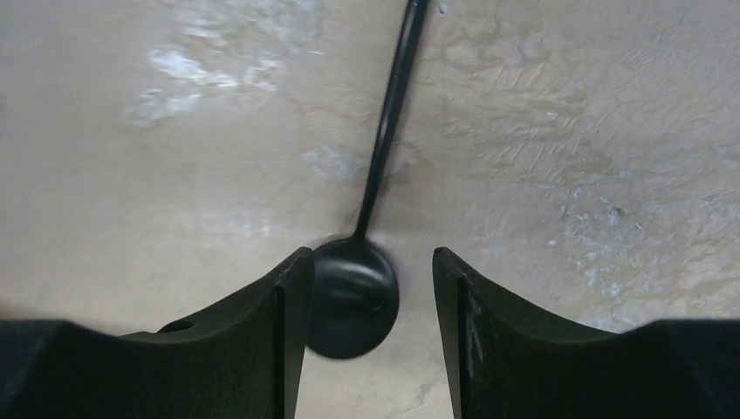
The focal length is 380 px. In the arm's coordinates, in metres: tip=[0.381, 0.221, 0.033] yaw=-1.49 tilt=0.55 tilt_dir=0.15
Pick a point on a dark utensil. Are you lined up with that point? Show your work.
Dark utensil: at (355, 288)
Where the gripper would land: (375, 232)
Offset right in the picture ≈ -0.009 m
Offset up in the picture ≈ -0.021 m
Picture right, in the arm's axes = (cos(yaw), sin(yaw)) = (cos(-1.49), sin(-1.49)) = (0.081, -0.997)
Picture up, in the arm's axes = (-sin(yaw), cos(yaw)) = (0.997, 0.081)
Move = offset right · picture right + offset up · picture up = -0.009 · (0.081, -0.997) + (-0.021) · (0.997, 0.081) = (-0.022, 0.007) m
New position = tip + move = (0.381, 0.221) + (-0.022, 0.007) = (0.359, 0.228) m
Length of the move = √((-0.022)² + 0.007²) = 0.023 m
Lined up (within 0.02 m)? 0.023 ≥ 0.02, so no
